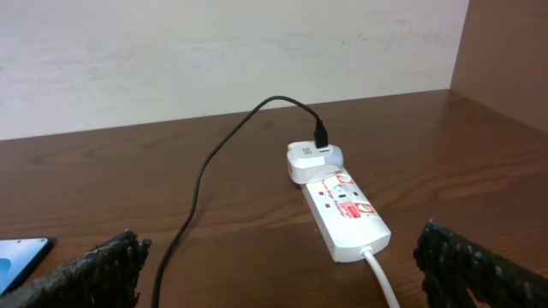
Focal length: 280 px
(1) what depth is the phone at (x=23, y=251) at
Answer in mm. A rough figure will do.
Solution: About 303 mm.
